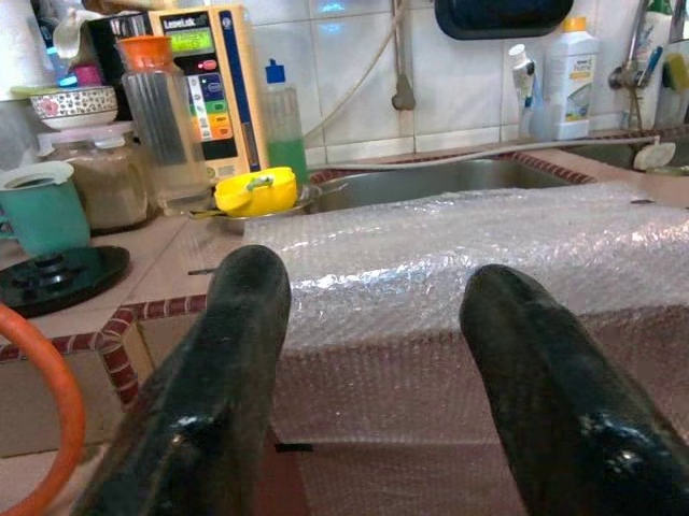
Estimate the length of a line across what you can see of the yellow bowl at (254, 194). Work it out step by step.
Physical span: about 10.7 cm
Edges: (217, 202), (297, 185)
Apparent span = sqrt((297 - 217)^2 + (202 - 185)^2) = 82 px
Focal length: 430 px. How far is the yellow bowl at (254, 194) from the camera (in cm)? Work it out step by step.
Distance = focal length * physical span / apparent span = 430 * 10.7 / 82 = 56.1 cm
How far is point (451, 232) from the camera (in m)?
0.449
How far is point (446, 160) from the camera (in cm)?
85.7
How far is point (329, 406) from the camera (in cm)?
46.5
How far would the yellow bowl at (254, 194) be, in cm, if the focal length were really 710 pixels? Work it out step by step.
Distance = focal length * physical span / apparent span = 710 * 10.7 / 82 = 92.6 cm
